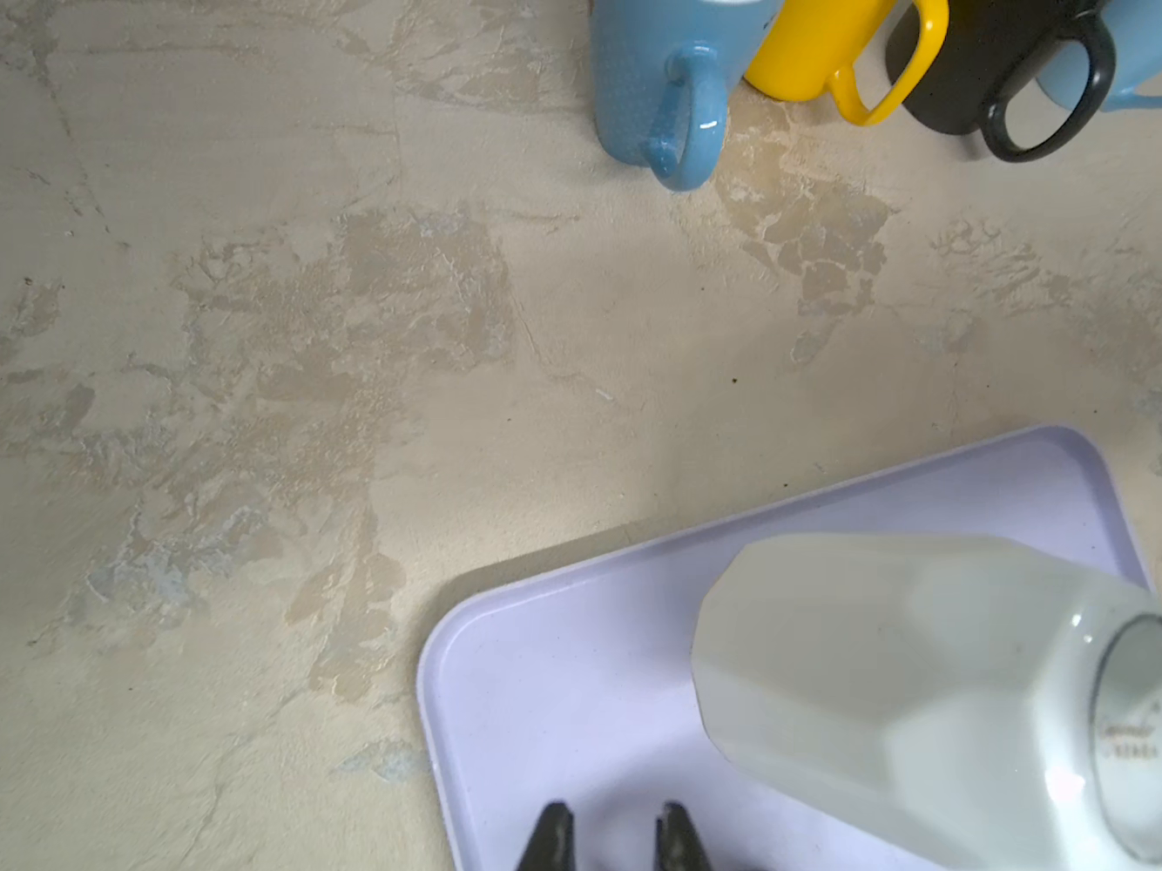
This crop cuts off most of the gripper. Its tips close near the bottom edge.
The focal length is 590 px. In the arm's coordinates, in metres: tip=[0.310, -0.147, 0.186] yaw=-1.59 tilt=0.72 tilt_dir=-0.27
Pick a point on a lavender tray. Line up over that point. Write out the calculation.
Lavender tray: at (552, 680)
Where the gripper would land: (547, 721)
Offset right in the image ≈ 0.003 m
Offset up in the image ≈ 0.016 m
Image right, in the arm's axes = (cos(yaw), sin(yaw)) = (cos(-1.59), sin(-1.59)) = (-0.019, -1.000)
Image up, in the arm's axes = (-sin(yaw), cos(yaw)) = (1.000, -0.019)
Move = offset right * image right + offset up * image up = 0.003 * (-0.019, -1.000) + 0.016 * (1.000, -0.019) = (0.016, -0.003) m
Goal = tip + move = (0.310, -0.147) + (0.016, -0.003) = (0.326, -0.150) m
Distance to move = sqrt(0.016^2 + (-0.003)^2) = 0.016 m
Already lined up (within 0.02 m)? 0.016 < 0.02, so yes
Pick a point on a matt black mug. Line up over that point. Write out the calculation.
Matt black mug: at (1005, 37)
Where the gripper would land: (547, 721)
Offset right in the image ≈ 0.223 m
Offset up in the image ≈ 0.315 m
Image right, in the arm's axes = (cos(yaw), sin(yaw)) = (cos(-1.59), sin(-1.59)) = (-0.019, -1.000)
Image up, in the arm's axes = (-sin(yaw), cos(yaw)) = (1.000, -0.019)
Move = offset right * image right + offset up * image up = 0.223 * (-0.019, -1.000) + 0.315 * (1.000, -0.019) = (0.311, -0.229) m
Goal = tip + move = (0.310, -0.147) + (0.311, -0.229) = (0.621, -0.376) m
Distance to move = sqrt(0.311^2 + (-0.229)^2) = 0.386 m
Already lined up (within 0.02 m)? 0.386 >= 0.02, so no
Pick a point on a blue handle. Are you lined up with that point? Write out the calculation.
Blue handle: at (692, 70)
Where the gripper would land: (547, 721)
Offset right in the image ≈ 0.043 m
Offset up in the image ≈ 0.229 m
Image right, in the arm's axes = (cos(yaw), sin(yaw)) = (cos(-1.59), sin(-1.59)) = (-0.019, -1.000)
Image up, in the arm's axes = (-sin(yaw), cos(yaw)) = (1.000, -0.019)
Move = offset right * image right + offset up * image up = 0.043 * (-0.019, -1.000) + 0.229 * (1.000, -0.019) = (0.228, -0.047) m
Goal = tip + move = (0.310, -0.147) + (0.228, -0.047) = (0.538, -0.194) m
Distance to move = sqrt(0.228^2 + (-0.047)^2) = 0.233 m
Lined up (within 0.02 m)? 0.233 >= 0.02, so no
